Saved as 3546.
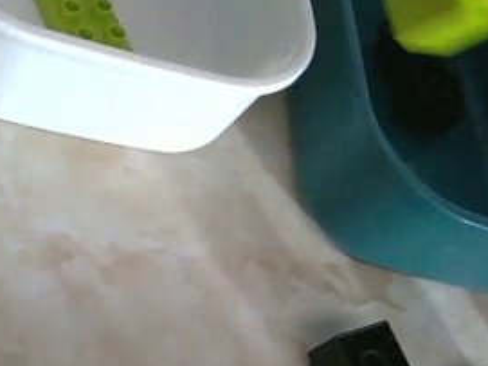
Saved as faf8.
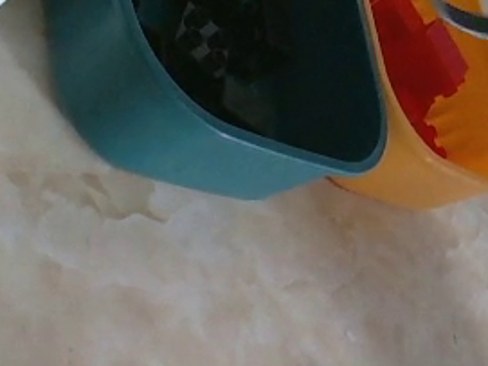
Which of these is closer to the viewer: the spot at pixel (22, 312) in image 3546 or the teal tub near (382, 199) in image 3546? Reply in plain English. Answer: The spot at pixel (22, 312) in image 3546 is closer to the camera.
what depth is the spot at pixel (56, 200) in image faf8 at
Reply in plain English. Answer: That's 27.9 centimeters.
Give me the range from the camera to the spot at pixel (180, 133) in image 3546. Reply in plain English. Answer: The depth is 30.0 centimeters.
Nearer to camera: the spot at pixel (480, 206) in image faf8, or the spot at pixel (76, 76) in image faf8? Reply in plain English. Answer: The spot at pixel (76, 76) in image faf8, I think.
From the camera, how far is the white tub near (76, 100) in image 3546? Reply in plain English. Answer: I'd estimate 26.8 centimeters.
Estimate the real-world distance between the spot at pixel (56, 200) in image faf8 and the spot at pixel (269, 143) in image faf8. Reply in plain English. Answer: Straight line: 8.7 centimeters.
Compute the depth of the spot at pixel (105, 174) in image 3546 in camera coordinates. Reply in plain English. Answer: Looks like 29.9 centimeters.
